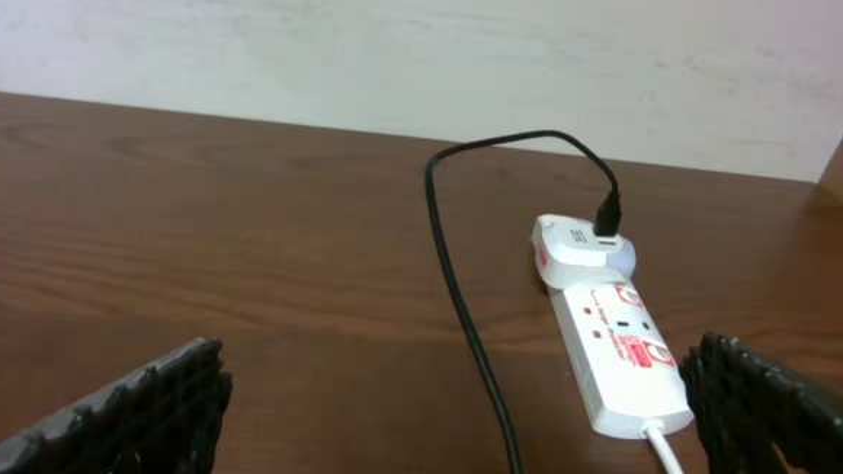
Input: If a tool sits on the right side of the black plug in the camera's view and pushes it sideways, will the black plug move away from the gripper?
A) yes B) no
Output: B
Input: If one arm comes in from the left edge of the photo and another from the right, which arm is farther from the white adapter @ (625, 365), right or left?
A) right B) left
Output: B
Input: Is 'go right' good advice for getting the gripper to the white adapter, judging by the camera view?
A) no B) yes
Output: B
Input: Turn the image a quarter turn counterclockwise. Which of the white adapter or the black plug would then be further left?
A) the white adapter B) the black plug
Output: B
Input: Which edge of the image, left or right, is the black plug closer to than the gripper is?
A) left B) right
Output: B
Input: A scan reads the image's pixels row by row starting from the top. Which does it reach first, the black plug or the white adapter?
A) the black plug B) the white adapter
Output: A
